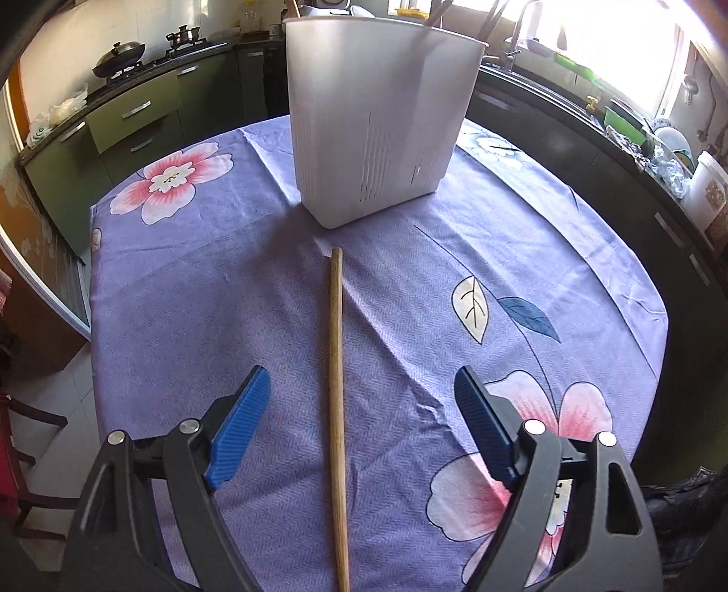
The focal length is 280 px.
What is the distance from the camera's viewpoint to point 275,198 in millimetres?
233

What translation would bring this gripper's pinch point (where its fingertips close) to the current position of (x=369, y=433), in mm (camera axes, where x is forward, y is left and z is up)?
(7, -4, -37)

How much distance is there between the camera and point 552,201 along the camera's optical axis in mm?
291

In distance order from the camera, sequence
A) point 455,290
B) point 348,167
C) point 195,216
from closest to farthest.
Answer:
point 348,167 → point 455,290 → point 195,216

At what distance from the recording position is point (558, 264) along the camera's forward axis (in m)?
0.223

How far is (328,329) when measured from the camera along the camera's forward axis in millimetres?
168

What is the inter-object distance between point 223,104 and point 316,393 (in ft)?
5.589

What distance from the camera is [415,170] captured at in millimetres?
213

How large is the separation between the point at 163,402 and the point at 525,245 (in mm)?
315

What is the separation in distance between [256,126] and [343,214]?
25.5 centimetres

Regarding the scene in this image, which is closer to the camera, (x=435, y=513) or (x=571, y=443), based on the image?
(x=571, y=443)

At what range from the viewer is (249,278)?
18.4 centimetres

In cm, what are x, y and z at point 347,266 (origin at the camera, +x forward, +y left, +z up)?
(19.6, 1.0, 2.2)

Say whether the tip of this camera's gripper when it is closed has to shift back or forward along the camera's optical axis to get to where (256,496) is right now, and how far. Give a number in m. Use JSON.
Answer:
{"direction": "back", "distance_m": 0.019}

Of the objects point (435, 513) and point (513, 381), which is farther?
point (513, 381)

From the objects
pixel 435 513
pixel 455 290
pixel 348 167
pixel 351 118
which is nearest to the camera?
pixel 435 513

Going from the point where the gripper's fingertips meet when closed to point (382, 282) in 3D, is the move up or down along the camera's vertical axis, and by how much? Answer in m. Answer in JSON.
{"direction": "up", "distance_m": 0.045}

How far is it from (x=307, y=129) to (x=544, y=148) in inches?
28.57

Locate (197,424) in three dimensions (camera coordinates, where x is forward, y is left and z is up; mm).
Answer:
(70, 51, -39)

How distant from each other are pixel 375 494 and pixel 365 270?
14.3 cm

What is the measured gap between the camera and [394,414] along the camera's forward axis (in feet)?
0.471

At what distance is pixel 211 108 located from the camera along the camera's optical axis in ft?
3.656

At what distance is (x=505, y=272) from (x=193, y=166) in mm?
354

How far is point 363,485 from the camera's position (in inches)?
4.76

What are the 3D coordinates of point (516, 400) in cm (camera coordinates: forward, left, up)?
(15.0, -9.8, -6.5)

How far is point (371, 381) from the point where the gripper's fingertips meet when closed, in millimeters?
26

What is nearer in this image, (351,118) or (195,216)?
(351,118)
